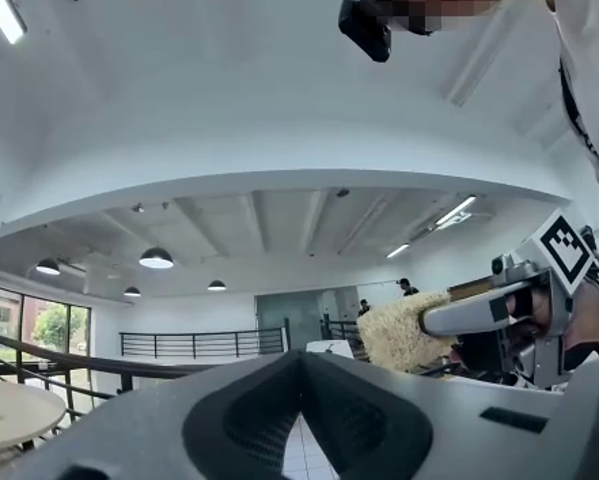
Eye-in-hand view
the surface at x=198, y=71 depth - 179 cm
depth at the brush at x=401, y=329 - 16 cm
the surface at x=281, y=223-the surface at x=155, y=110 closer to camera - the surface at x=155, y=110
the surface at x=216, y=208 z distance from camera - 450 cm
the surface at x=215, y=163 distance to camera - 135 cm
